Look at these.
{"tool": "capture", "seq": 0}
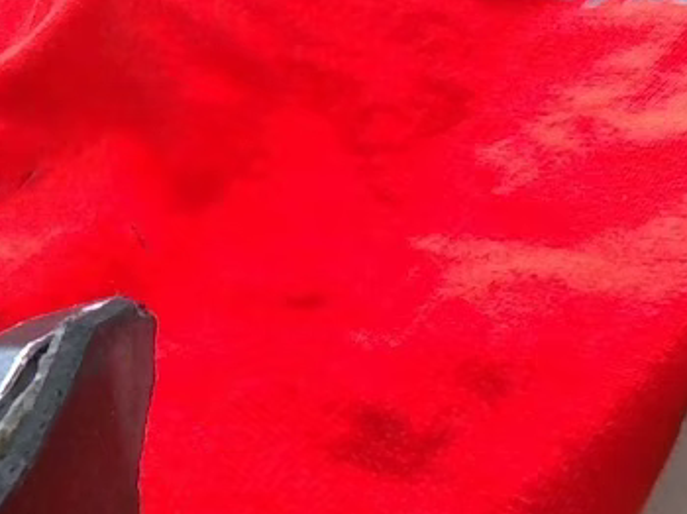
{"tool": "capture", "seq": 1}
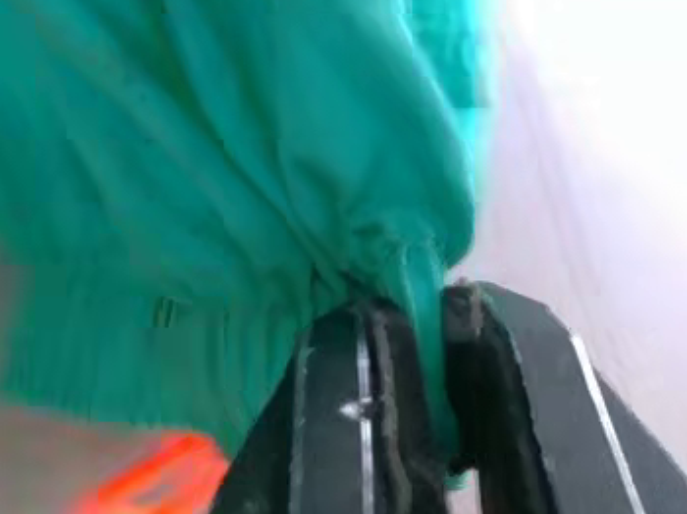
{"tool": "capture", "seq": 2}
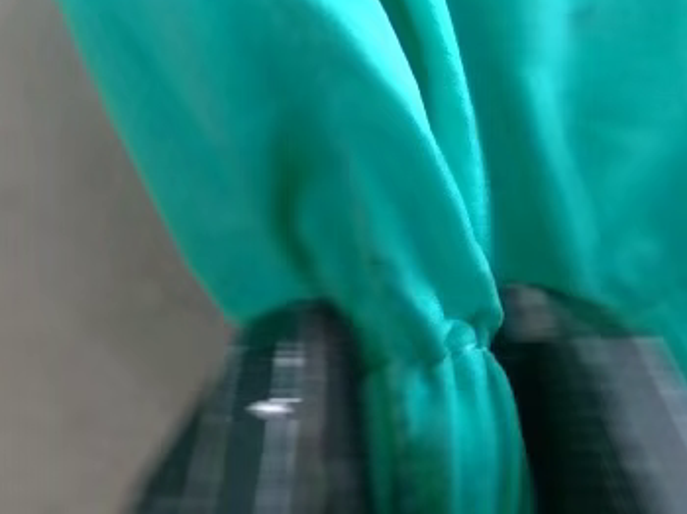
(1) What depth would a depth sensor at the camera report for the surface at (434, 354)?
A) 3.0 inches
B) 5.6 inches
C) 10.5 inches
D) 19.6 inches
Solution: A) 3.0 inches
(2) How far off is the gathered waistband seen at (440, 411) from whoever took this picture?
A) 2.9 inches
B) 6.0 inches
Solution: A) 2.9 inches
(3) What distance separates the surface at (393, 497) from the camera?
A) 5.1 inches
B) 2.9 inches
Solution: B) 2.9 inches
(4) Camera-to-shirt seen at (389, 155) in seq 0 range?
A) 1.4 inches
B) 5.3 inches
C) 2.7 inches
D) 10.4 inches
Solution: B) 5.3 inches
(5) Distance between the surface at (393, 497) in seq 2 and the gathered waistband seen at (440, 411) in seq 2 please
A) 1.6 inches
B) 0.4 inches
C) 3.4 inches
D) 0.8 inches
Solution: B) 0.4 inches
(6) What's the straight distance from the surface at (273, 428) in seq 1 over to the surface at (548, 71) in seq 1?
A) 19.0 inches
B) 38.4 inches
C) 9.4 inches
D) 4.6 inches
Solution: C) 9.4 inches
